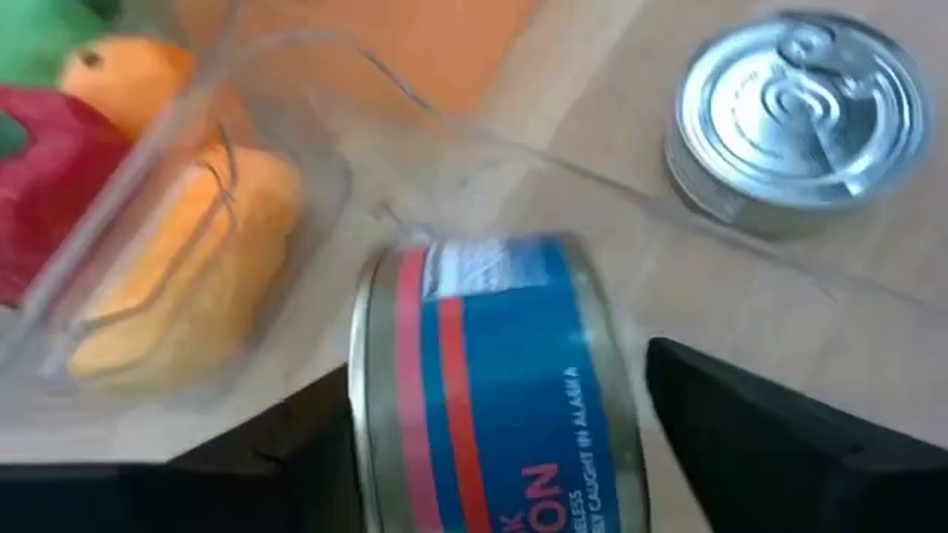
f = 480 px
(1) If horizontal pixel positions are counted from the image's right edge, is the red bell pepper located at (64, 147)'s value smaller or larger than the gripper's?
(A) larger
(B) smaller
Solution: (A)
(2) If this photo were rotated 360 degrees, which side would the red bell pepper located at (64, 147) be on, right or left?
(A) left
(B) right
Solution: (A)
